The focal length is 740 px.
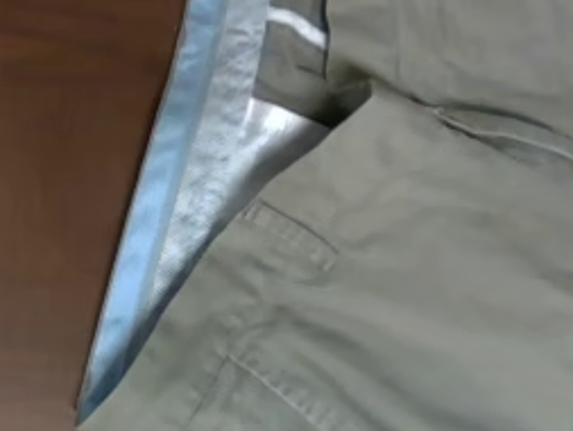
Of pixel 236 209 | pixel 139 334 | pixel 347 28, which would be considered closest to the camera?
pixel 139 334

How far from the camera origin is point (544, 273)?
412mm

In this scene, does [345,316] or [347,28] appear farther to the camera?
[347,28]

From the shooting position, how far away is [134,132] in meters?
0.353

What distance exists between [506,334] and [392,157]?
107 millimetres

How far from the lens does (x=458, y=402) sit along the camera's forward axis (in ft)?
1.261

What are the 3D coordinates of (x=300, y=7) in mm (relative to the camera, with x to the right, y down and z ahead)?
(4, -105, 391)

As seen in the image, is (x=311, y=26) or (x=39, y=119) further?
(x=311, y=26)

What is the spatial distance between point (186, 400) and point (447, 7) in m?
0.246

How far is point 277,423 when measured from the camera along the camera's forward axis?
1.154ft

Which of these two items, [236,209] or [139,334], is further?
[236,209]

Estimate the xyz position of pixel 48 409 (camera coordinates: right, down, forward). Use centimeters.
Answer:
(-10.8, 8.9, 32.0)

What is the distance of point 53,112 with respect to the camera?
1.118 ft

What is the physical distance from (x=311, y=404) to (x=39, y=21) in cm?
22.7

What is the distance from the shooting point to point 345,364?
36.8cm

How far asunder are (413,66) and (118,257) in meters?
0.183

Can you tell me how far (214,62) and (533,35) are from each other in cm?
17.7

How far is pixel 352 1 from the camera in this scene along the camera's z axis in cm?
40.1

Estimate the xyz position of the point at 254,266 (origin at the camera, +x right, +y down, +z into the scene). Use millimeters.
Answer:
(-17, 25, 359)

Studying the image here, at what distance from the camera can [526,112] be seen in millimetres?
424

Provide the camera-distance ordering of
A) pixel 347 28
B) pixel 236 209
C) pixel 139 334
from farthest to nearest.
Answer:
pixel 347 28
pixel 236 209
pixel 139 334

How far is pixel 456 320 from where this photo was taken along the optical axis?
39.1cm

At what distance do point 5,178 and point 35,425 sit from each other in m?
0.116
